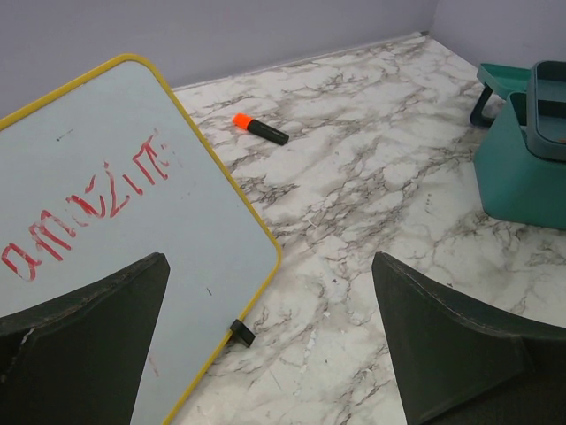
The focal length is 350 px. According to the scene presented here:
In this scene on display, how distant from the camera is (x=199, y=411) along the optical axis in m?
0.35

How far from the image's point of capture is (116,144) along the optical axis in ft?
0.98

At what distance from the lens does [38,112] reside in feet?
0.85

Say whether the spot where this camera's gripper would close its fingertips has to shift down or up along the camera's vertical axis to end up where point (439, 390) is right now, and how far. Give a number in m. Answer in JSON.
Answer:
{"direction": "down", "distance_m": 0.025}

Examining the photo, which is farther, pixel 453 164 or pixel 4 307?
pixel 453 164

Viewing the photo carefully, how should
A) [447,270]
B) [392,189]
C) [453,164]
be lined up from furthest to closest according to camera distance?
[453,164]
[392,189]
[447,270]

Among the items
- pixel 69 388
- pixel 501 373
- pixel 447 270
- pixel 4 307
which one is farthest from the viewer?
pixel 447 270

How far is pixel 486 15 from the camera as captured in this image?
0.78 m

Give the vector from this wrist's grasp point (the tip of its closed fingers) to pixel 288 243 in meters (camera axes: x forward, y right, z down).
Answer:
(0.333, 0.011, 0.017)

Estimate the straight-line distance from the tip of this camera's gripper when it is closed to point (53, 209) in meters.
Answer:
0.21

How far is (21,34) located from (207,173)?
1.410 feet

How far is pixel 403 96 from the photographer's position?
2.341ft

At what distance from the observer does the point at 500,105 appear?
0.71 m

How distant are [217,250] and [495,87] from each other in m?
0.55

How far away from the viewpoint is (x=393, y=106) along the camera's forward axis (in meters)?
0.69

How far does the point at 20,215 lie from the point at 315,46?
72.0cm

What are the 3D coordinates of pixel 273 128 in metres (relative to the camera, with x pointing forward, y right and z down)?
(0.611, -0.022, -0.155)

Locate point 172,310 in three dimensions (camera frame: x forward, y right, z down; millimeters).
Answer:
(332, -109, 90)

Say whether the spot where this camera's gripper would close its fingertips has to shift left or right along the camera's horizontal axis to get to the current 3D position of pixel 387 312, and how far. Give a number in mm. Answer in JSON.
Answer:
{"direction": "right", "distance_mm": 45}

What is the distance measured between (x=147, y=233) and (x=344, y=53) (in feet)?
2.25

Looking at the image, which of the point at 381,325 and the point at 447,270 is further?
the point at 447,270

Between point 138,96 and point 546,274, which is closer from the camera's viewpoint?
point 138,96

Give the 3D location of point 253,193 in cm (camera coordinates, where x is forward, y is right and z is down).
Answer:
(53.4, -5.0, -3.6)

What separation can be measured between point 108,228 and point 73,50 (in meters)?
0.45

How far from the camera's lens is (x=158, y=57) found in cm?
64.8

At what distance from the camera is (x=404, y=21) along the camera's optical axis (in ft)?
2.85

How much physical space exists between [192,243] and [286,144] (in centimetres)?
31.3
